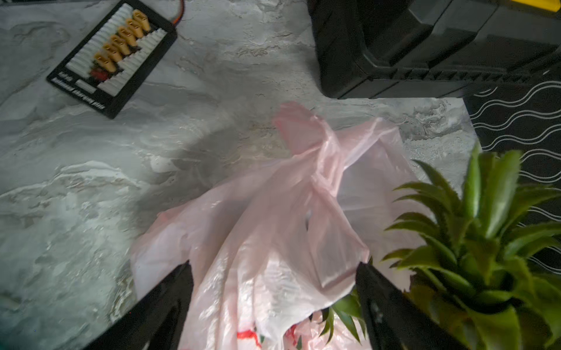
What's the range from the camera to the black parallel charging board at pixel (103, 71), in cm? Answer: 23.2 centimeters.
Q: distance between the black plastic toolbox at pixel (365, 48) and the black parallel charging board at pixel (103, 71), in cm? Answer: 31.3 centimeters.
